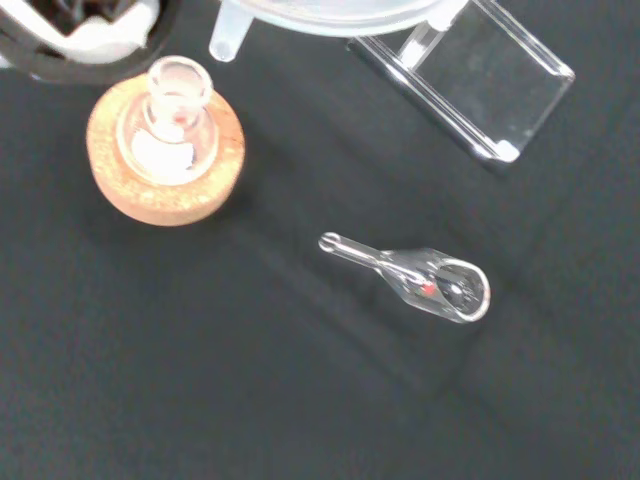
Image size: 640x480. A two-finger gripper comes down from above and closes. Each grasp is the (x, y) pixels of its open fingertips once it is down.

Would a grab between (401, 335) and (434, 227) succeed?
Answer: Yes

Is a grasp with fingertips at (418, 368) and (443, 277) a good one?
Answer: No

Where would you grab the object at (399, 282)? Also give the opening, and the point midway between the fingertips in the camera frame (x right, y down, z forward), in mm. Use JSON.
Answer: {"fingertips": [[409, 326], [437, 240]], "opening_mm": 58, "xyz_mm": [61, 25, 370]}

